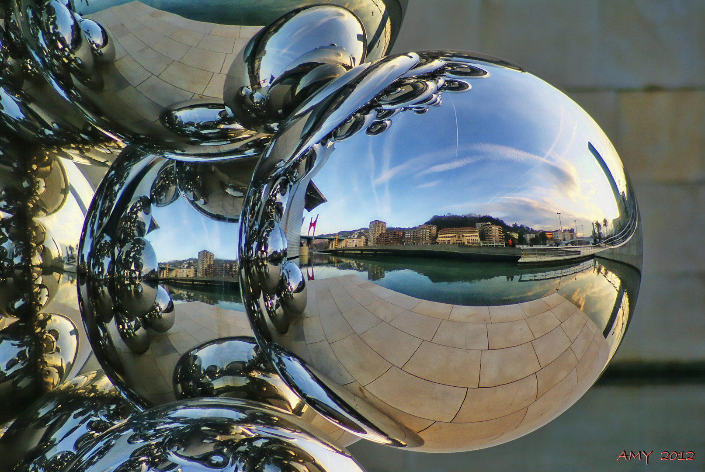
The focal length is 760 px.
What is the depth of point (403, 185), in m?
1.824
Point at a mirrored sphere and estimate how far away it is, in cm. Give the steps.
Pixel: (440, 251)
Edge pixels: (277, 133), (601, 370)
Size in pixels = sqrt((601 - 277)^2 + (370 - 133)^2) = 401 px
True size: about 100.0 cm
Distance from the camera = focal length * true size / size in pixels = 760 * 100.0 / 401 = 189.5 cm
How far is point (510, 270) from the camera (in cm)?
181.3
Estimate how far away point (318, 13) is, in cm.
227.5
